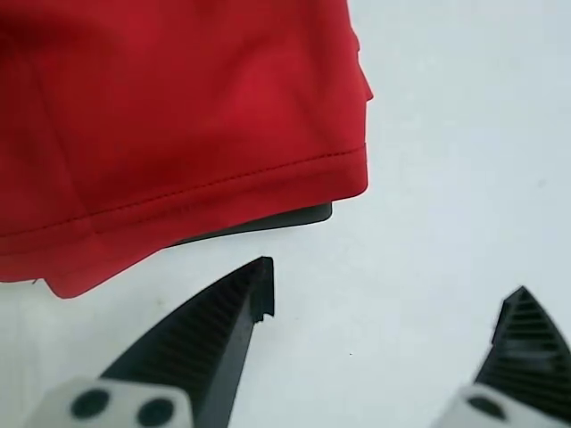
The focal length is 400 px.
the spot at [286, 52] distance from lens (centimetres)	13.2
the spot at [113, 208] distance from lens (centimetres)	13.3
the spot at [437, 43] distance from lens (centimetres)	18.2
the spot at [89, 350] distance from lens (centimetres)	18.2
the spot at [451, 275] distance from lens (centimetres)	21.0
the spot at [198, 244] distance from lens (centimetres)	18.2
